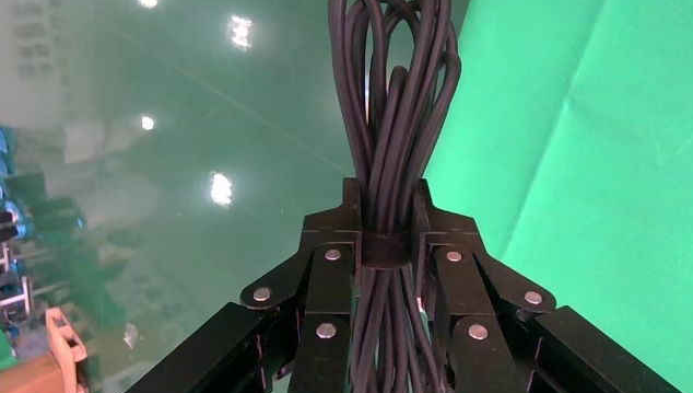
Of the spot at (471, 182) and the spot at (643, 348), the one with the larger depth is the spot at (471, 182).
Measured from the camera, the spot at (661, 289) is 39.7 cm away.
In camera coordinates, the spot at (674, 1) has a depth of 33.7 cm.
The spot at (501, 24) lies at roughly 43.8 cm from the camera.
The distance between the camera and the spot at (609, 149) comes out to 39.5 cm.
